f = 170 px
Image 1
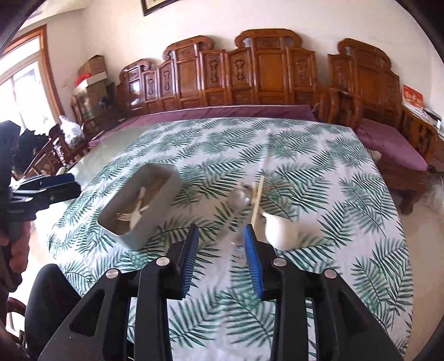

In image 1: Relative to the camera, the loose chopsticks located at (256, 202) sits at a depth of 319 millimetres.
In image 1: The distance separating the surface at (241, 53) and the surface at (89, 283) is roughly 1531 millimetres.
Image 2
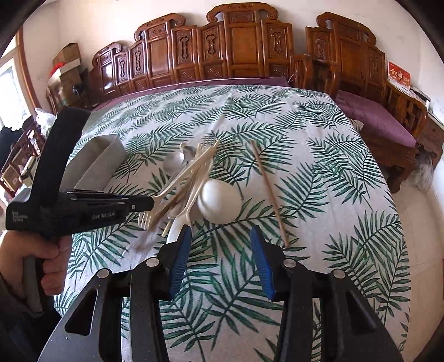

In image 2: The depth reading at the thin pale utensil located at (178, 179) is 251 millimetres.
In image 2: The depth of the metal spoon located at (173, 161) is 279 millimetres.
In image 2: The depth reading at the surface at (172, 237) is 187 millimetres.
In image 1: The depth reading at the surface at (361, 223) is 247 millimetres.
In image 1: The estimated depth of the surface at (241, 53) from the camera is 1024 millimetres.
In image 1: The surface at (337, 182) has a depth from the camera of 340 millimetres.
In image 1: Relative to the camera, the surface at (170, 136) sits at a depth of 666 millimetres.
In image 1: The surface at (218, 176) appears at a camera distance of 414 millimetres.
